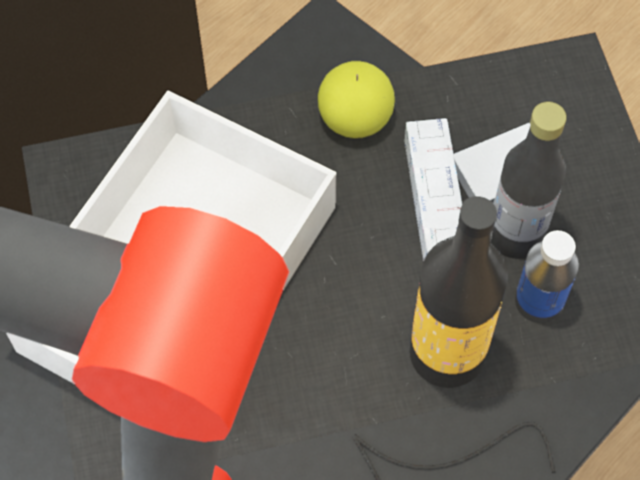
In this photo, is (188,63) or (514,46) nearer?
(188,63)

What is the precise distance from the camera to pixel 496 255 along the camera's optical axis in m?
1.16

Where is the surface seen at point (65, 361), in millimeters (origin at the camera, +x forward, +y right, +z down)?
(1281, -242, 116)

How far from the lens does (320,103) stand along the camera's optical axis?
142.9 centimetres

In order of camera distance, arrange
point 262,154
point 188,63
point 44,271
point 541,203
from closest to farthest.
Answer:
point 44,271 < point 541,203 < point 262,154 < point 188,63

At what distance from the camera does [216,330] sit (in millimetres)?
673

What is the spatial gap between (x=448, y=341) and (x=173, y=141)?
1.347ft

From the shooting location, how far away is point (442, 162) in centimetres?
140.6

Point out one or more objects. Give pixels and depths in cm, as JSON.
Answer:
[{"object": "box", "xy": [433, 180], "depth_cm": 139.6}]

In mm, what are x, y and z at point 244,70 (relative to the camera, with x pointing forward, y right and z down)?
(1505, -84, -189)

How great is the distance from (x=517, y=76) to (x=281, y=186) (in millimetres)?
297

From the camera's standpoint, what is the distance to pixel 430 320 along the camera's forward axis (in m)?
1.22

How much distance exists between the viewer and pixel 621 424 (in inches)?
87.66

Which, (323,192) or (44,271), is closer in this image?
(44,271)

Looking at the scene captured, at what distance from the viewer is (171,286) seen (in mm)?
675

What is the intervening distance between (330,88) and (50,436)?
0.46 m

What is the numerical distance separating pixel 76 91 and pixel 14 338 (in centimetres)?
55.2

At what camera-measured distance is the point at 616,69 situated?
2541 millimetres
